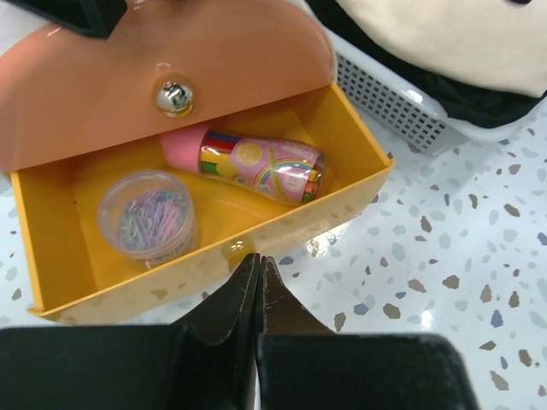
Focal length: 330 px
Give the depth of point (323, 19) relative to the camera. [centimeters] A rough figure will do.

Approx. 36 cm.

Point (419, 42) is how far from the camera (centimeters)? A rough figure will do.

Approx. 32 cm.

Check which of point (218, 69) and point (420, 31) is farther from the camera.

Point (420, 31).

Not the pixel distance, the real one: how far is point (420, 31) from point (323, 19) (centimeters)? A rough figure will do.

Approx. 10 cm.

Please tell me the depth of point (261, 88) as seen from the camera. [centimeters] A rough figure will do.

Approx. 20 cm.

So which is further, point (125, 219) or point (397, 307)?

Point (397, 307).

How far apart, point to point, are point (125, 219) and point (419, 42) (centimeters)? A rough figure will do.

Approx. 31 cm.

